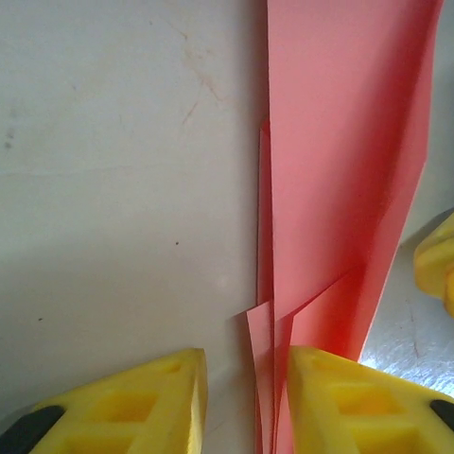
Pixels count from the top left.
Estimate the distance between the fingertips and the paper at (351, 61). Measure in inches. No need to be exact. Approx. 3 in.
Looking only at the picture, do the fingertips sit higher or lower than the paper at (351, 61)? Lower.
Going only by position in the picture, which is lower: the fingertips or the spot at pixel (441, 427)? The spot at pixel (441, 427).
